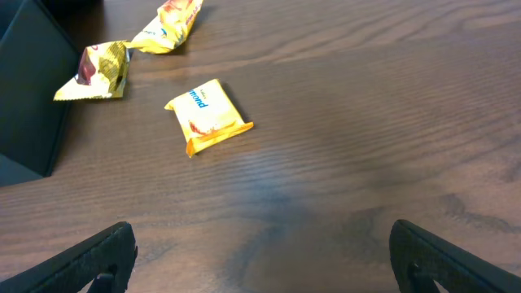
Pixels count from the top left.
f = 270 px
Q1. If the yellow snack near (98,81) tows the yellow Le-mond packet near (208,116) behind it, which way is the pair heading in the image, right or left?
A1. left

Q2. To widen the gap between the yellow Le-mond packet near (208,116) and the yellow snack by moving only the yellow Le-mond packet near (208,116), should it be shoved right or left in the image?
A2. right

